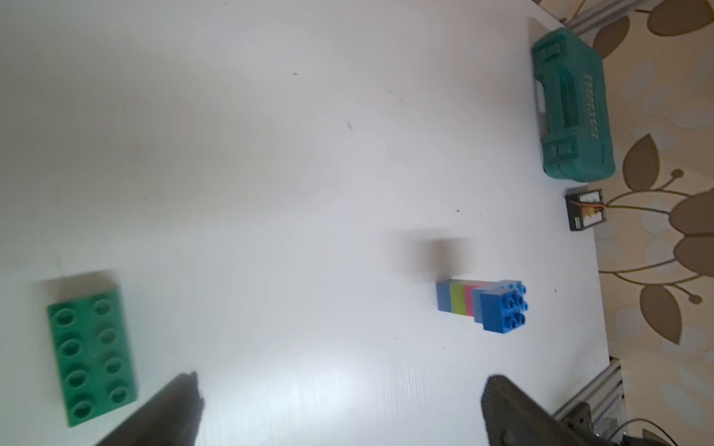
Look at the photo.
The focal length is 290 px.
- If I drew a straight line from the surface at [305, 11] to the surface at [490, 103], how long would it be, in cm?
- 31.2 centimeters
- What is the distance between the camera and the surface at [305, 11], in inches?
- 11.1 inches
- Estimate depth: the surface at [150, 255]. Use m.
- 0.192 meters
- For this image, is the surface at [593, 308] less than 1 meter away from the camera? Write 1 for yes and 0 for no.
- 1
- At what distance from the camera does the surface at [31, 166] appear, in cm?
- 16.2 centimeters
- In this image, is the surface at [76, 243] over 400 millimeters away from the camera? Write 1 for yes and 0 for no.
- 0
